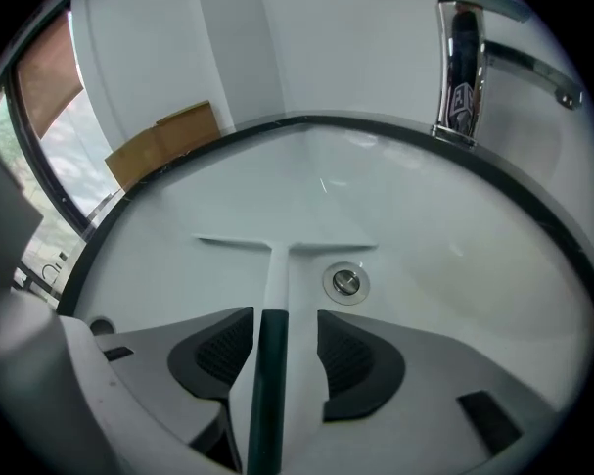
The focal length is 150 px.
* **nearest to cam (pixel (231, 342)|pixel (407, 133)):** Pixel (231, 342)
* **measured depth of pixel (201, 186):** 8.1 inches
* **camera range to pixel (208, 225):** 8.7 inches
